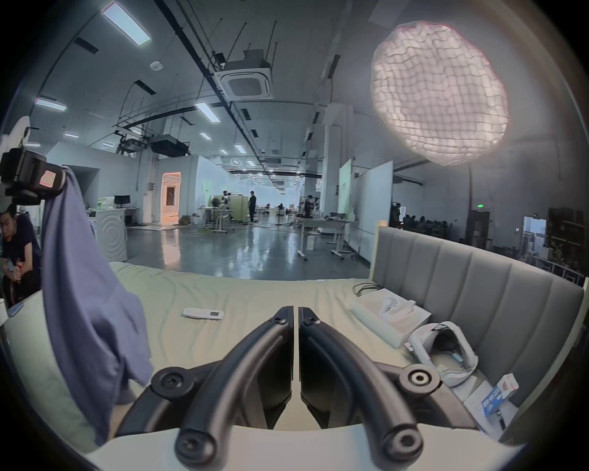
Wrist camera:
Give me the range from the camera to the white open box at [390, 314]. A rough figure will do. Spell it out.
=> two feet
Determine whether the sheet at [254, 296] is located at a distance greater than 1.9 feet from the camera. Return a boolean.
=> true
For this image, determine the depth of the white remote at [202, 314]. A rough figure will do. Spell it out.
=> two feet
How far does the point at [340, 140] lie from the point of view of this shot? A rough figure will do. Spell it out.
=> nineteen feet
